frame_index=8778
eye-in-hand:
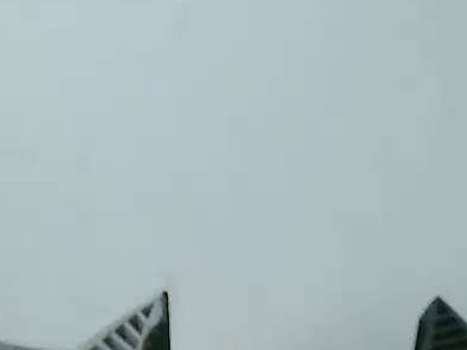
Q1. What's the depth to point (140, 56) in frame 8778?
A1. Estimated at 16.8 in.

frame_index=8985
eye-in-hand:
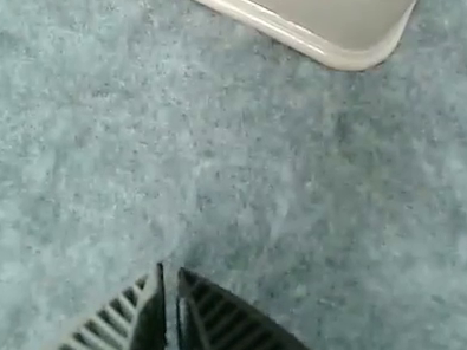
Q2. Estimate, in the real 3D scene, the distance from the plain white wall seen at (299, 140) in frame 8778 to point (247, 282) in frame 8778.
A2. Around 6.1 in.

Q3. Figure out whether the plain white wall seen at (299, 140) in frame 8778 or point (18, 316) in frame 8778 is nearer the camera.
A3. It looks like the plain white wall seen at (299, 140) in frame 8778 is nearer.

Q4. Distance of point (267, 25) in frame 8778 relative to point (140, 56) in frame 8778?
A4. About 4.1 in apart.

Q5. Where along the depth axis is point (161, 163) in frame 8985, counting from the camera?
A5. Around 6.3 in.

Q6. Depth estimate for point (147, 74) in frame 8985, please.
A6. Approximately 6.4 in.

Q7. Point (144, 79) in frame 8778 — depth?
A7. Looks like 17.1 in.

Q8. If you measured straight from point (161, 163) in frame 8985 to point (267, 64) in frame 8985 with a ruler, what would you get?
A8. My estimate is 1.8 in.

